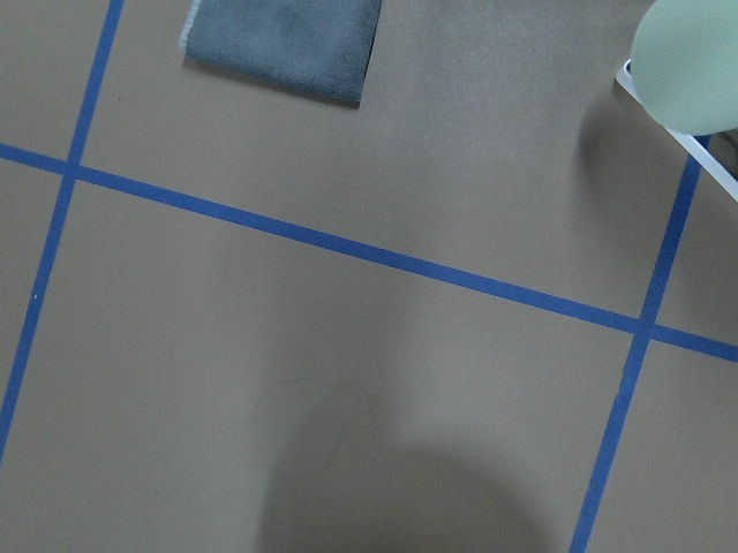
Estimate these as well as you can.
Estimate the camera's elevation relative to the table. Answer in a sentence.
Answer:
It's 35.1 cm up.
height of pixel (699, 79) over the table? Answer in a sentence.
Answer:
Its height is 9.5 cm.
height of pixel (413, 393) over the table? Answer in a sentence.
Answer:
It's 0.0 cm up.
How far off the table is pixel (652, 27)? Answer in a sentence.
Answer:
Its height is 7.5 cm.
